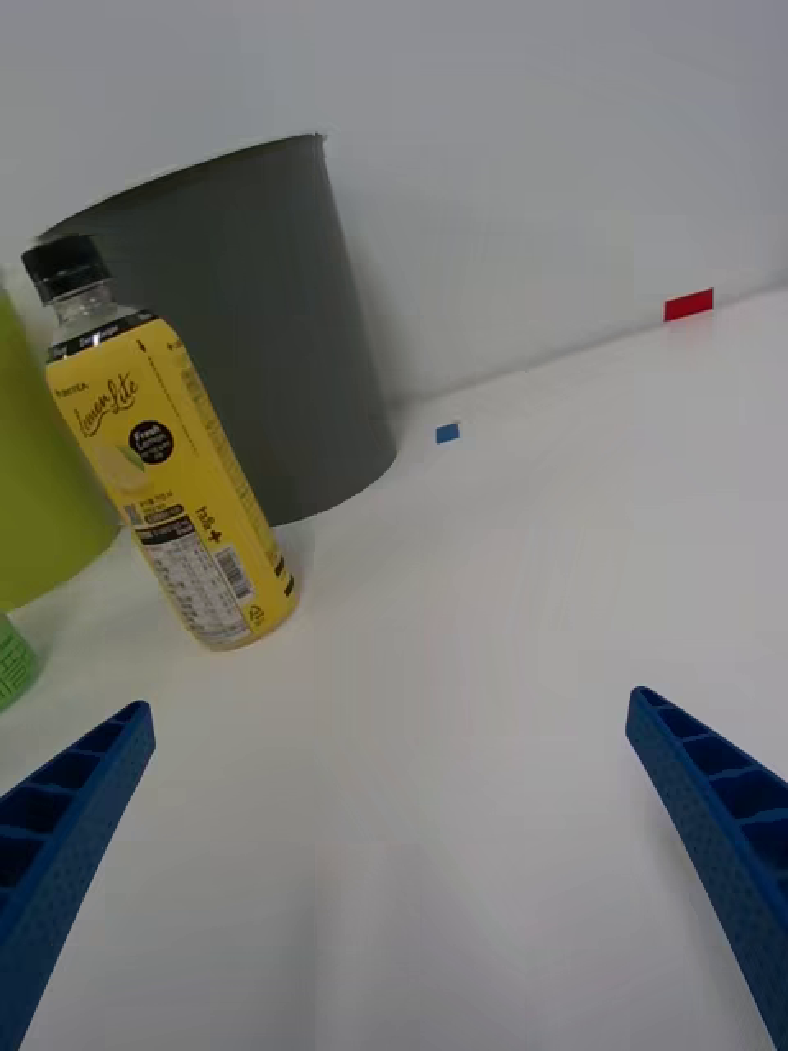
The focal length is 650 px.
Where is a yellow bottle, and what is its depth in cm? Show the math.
Pixel: (173, 477)
Opposite edges: (56, 247), (252, 641)
Apparent span = sqrt((252 - 56)**2 + (641 - 247)**2) = 440 px
Actual span ~ 20.2 cm
Distance from the camera = focal length * actual span / apparent span = 650 * 20.2 / 440 = 29.8 cm
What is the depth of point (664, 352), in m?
0.520
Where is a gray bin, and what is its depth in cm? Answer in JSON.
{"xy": [247, 329], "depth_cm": 39.9}
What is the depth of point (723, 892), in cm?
10.0
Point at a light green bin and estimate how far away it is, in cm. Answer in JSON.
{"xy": [33, 477], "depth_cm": 49.2}
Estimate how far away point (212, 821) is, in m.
0.239
